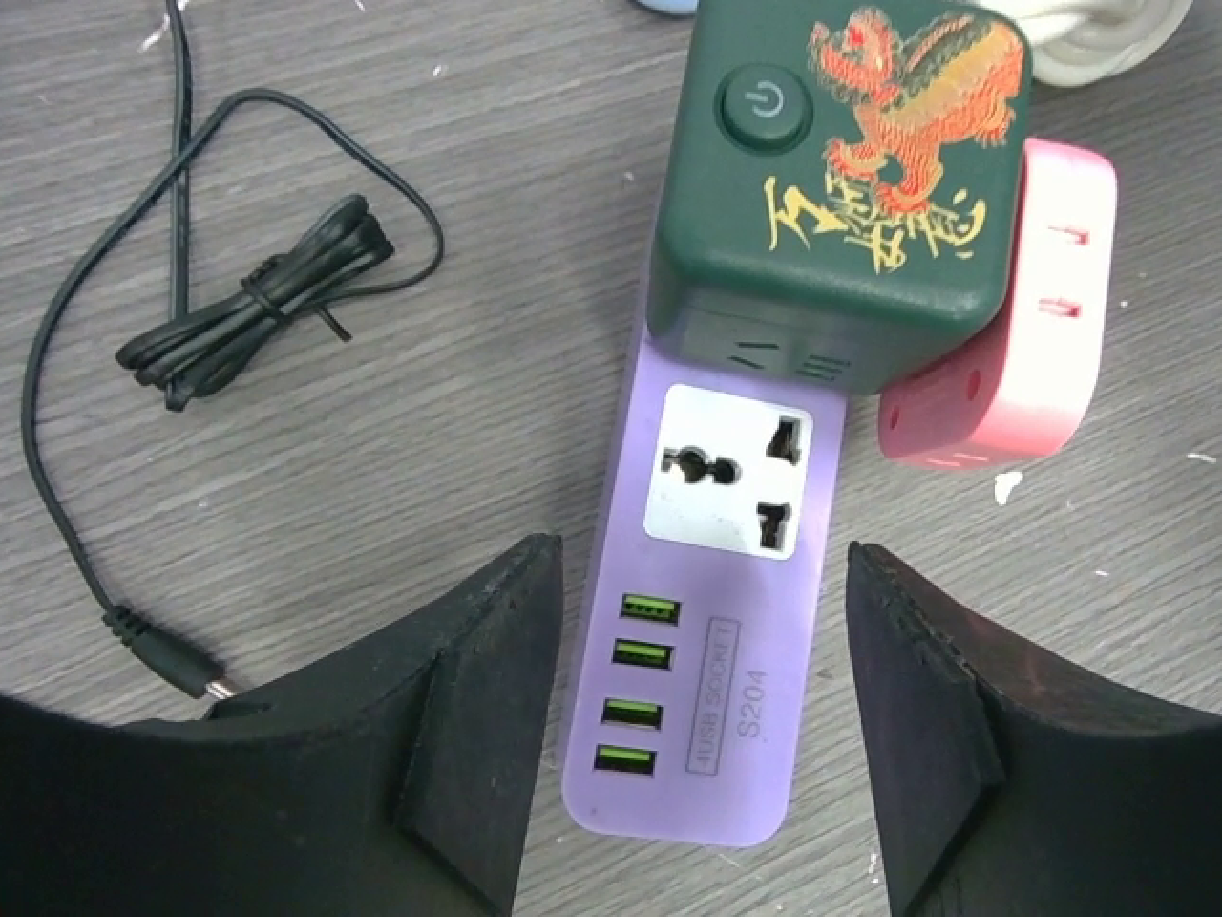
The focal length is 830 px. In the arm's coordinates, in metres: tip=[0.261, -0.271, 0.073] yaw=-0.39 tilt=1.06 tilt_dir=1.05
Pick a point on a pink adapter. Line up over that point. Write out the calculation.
Pink adapter: pixel (988, 409)
Spot straight below the gripper: (674, 569)
Offset right in the image ~ 0.042 m
Offset up in the image ~ 0.024 m
Image right, in the arm's axes = (cos(yaw), sin(yaw)) = (cos(-0.39), sin(-0.39)) = (0.925, -0.380)
Image up, in the arm's axes = (-sin(yaw), cos(yaw)) = (0.380, 0.925)
Move = offset right * image right + offset up * image up = 0.042 * (0.925, -0.380) + 0.024 * (0.380, 0.925) = (0.048, 0.006) m
New position = tip + move = (0.261, -0.271) + (0.048, 0.006) = (0.309, -0.265) m
Distance to move = sqrt(0.048**2 + 0.006**2) = 0.048 m
Already lined up (within 0.02 m)? 0.048 >= 0.02, so no
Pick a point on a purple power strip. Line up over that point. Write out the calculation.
Purple power strip: pixel (678, 734)
Spot straight below the gripper: (674, 569)
Offset right in the image ~ 0.001 m
Offset up in the image ~ -0.034 m
Image right, in the arm's axes = (cos(yaw), sin(yaw)) = (cos(-0.39), sin(-0.39)) = (0.925, -0.380)
Image up, in the arm's axes = (-sin(yaw), cos(yaw)) = (0.380, 0.925)
Move = offset right * image right + offset up * image up = 0.001 * (0.925, -0.380) + (-0.034) * (0.380, 0.925) = (-0.012, -0.032) m
New position = tip + move = (0.261, -0.271) + (-0.012, -0.032) = (0.249, -0.303) m
Distance to move = sqrt((-0.012)**2 + (-0.032)**2) = 0.034 m
Already lined up (within 0.02 m)? 0.034 >= 0.02, so no
